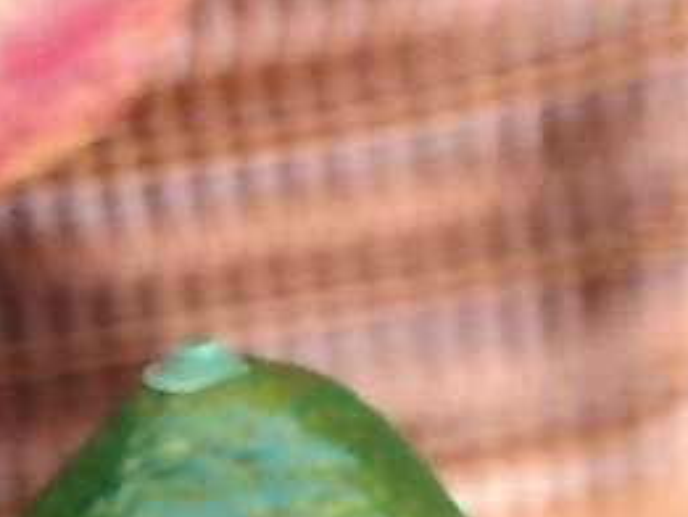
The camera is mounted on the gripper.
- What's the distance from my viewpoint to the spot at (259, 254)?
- 15.2 centimetres.
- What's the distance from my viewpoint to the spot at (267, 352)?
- 15.2 centimetres.
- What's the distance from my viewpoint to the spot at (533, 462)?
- 15.8 centimetres.
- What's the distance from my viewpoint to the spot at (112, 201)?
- 14.8 centimetres.
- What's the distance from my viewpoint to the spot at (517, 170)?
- 15.5 centimetres.
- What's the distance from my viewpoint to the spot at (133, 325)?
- 15.0 centimetres.
